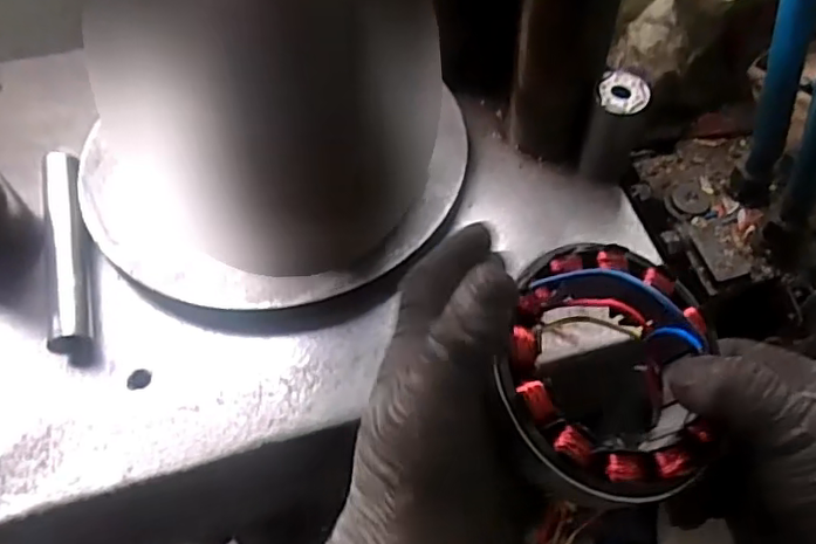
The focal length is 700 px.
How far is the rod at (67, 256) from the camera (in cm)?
45.8
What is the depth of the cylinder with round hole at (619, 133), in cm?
50.3
